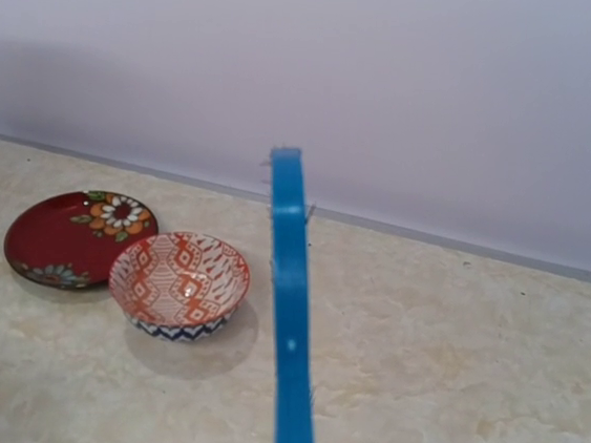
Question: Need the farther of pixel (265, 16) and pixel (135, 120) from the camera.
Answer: Pixel (135, 120)

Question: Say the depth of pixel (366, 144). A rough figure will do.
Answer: 24 in

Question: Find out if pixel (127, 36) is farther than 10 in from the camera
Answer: Yep

